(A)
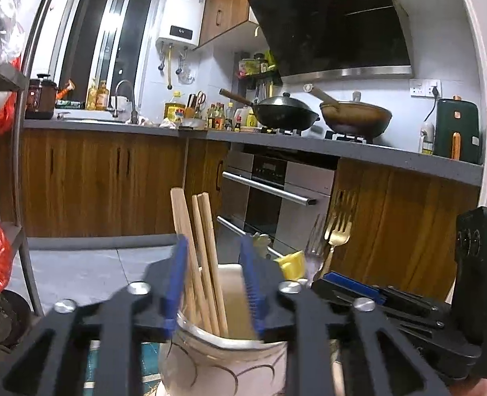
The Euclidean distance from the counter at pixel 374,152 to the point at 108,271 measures 134.6 cm.
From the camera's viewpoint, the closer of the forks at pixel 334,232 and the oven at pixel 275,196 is the forks.
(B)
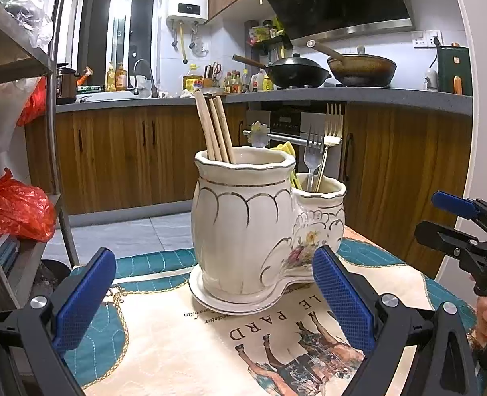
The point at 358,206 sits 71.5 cm from the camera.
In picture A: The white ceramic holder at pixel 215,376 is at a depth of 10.8 cm.
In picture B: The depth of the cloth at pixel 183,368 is 16.1 cm.
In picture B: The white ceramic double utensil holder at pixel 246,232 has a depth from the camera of 18.4 cm.
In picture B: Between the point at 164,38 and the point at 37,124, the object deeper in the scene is the point at 164,38.
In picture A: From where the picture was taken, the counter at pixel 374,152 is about 55.5 cm away.
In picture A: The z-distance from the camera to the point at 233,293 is 17.3 cm.
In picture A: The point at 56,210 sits 112.1 cm from the camera.
